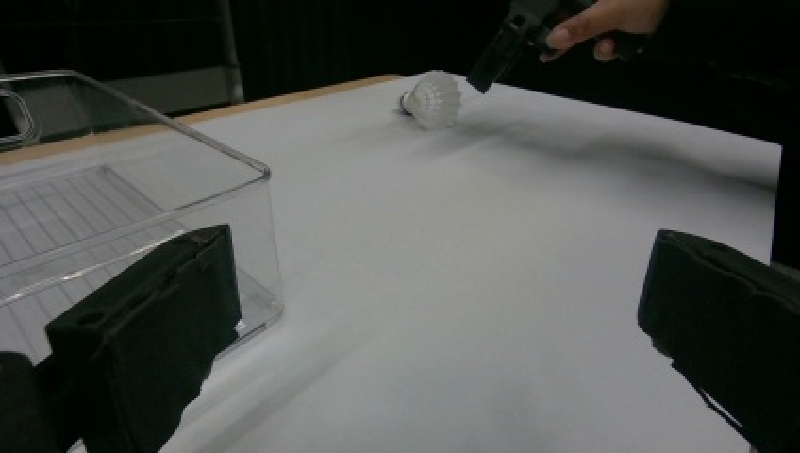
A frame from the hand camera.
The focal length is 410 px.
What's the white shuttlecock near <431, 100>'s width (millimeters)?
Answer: 59 millimeters
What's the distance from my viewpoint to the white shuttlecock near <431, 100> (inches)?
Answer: 18.3 inches
